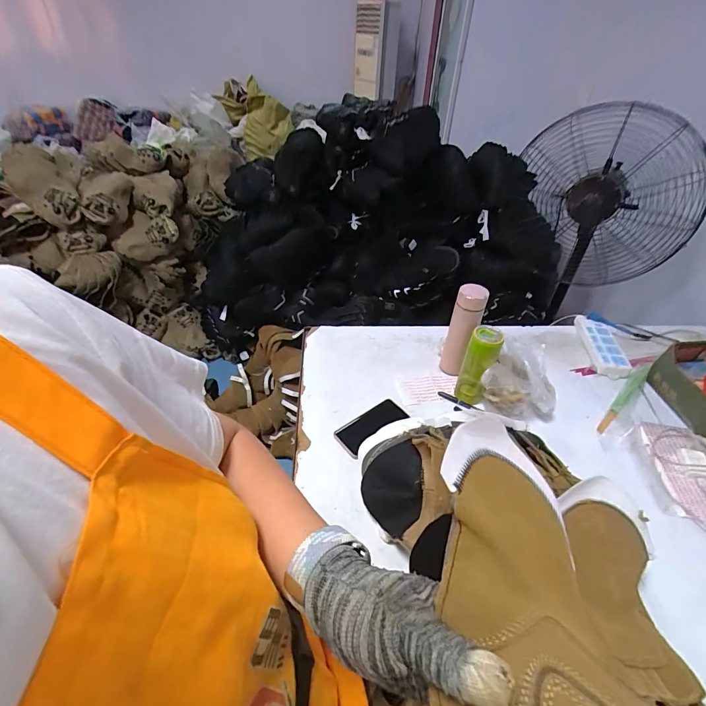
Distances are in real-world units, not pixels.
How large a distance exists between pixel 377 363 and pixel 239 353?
134.2 cm

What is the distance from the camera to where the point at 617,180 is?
1.156 metres

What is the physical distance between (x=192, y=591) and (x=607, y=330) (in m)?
1.233

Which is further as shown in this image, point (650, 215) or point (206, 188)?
point (206, 188)

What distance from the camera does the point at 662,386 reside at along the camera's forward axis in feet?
2.986

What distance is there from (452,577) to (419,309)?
1.696 meters

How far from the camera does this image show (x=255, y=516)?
0.305 m

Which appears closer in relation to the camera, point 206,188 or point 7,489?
point 7,489

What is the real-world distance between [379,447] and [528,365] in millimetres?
421

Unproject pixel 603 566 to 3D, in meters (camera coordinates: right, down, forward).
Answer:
(0.335, 0.285, 0.495)

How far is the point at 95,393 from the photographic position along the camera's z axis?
205mm

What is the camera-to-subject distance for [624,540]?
519mm

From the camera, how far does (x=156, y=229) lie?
1.900 m

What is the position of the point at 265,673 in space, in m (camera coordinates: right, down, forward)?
(-0.061, 0.224, 0.258)

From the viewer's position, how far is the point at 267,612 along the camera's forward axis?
0.853 ft

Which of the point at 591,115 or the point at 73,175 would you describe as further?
the point at 73,175

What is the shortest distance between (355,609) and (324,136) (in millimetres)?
2060

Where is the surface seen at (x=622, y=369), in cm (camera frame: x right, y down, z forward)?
(70.2, 4.2, 96.3)

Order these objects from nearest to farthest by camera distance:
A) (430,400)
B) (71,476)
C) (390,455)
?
(71,476)
(390,455)
(430,400)

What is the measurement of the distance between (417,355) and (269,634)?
80.3 centimetres

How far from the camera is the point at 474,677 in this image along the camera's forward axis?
6.88 inches

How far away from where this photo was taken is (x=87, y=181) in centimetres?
186.6

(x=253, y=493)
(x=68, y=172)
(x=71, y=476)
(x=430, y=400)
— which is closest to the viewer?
(x=71, y=476)
